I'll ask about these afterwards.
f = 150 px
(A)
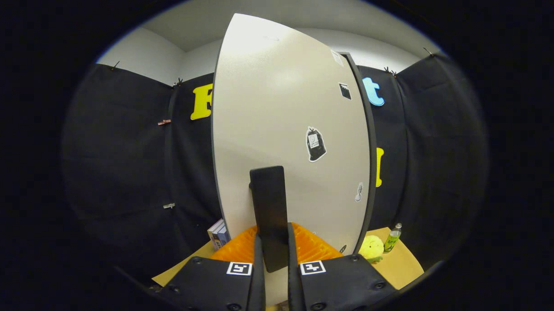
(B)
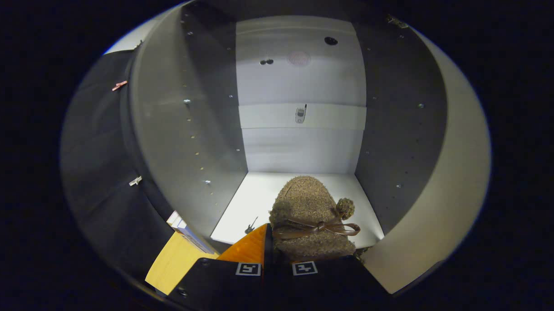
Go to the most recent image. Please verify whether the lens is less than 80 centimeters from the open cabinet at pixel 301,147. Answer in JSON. {"value": true}
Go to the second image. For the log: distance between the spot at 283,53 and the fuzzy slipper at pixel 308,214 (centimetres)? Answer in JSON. {"value_cm": 40.2}
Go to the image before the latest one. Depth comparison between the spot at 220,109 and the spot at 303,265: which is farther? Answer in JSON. {"value": "spot at 220,109"}
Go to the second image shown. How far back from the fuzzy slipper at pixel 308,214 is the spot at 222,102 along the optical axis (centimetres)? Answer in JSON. {"value_cm": 17.0}
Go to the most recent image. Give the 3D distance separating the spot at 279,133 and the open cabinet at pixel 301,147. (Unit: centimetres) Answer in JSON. {"value_cm": 7.4}
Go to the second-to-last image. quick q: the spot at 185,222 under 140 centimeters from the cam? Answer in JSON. {"value": true}
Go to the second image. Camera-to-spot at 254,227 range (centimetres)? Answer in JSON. {"value_cm": 26.1}
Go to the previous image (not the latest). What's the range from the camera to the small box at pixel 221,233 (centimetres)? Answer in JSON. {"value_cm": 48.6}
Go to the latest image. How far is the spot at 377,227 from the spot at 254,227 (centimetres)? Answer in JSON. {"value_cm": 25.8}
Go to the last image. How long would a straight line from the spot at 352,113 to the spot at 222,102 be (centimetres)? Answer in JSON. {"value_cm": 32.2}
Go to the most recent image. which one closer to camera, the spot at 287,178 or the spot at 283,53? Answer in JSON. {"value": "spot at 283,53"}
